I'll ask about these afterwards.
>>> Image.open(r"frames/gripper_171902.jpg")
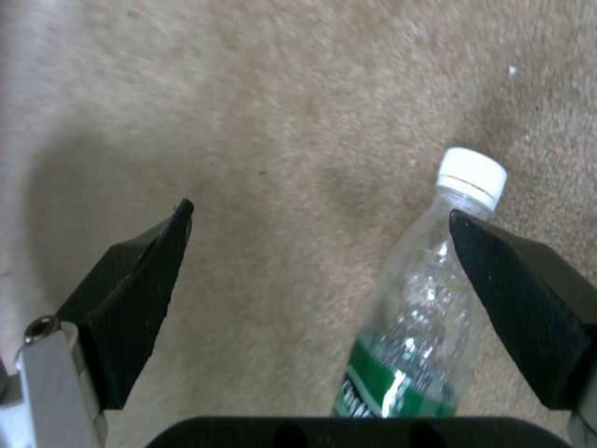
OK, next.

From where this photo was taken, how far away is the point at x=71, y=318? 70 mm
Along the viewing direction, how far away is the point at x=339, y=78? 178 mm
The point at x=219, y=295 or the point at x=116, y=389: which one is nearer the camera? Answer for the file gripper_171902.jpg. the point at x=116, y=389
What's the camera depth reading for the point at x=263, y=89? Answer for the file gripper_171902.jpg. 194 mm
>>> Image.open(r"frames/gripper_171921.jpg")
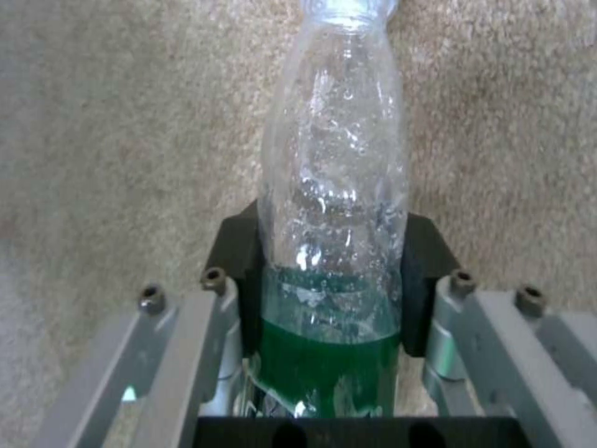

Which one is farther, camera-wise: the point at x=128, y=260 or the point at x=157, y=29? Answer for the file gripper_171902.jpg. the point at x=157, y=29
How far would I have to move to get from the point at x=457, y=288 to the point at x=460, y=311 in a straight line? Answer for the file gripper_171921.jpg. 5 mm
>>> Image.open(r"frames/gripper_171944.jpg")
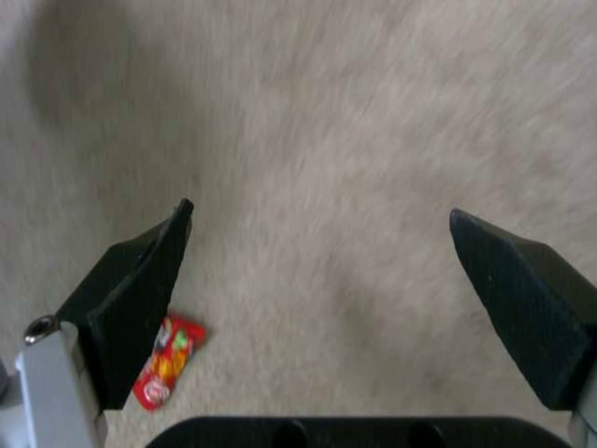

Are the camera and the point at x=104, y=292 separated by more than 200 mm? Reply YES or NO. NO
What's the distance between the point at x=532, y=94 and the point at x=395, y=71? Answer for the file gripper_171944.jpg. 80 mm
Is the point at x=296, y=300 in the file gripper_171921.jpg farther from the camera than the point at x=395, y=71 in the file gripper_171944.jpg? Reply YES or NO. NO
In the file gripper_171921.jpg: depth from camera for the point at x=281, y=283 97 mm
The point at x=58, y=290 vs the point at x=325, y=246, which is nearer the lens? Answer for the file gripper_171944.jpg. the point at x=325, y=246
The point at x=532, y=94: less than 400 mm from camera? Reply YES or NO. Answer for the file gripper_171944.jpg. YES
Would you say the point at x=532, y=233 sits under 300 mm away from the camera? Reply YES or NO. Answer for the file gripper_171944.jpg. YES
